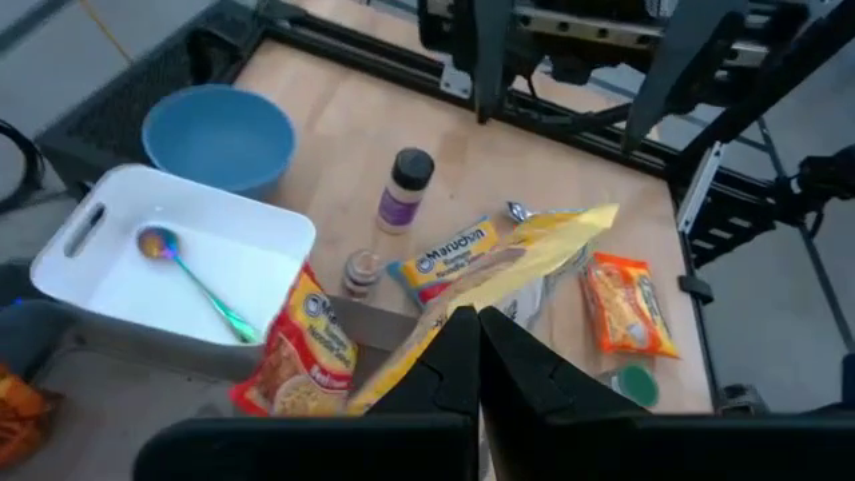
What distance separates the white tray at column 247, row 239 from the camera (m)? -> I'd say 0.469 m.
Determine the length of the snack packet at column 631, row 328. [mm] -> Maybe 143 mm.
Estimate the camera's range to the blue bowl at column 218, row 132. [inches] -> The depth is 20.1 in.
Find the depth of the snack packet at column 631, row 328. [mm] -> About 525 mm.
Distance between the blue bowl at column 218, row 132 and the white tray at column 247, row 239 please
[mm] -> I get 144 mm.
